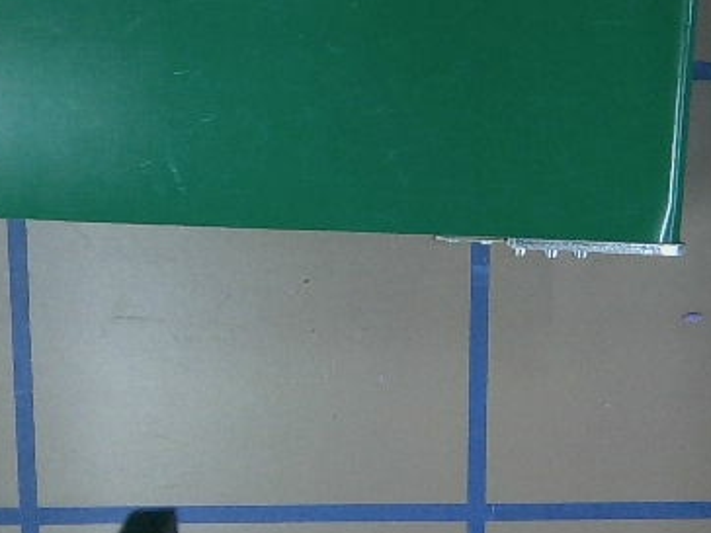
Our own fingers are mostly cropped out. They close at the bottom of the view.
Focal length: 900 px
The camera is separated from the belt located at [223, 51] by 0.404 metres.
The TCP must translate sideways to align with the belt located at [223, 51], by 0.084 metres to the left.
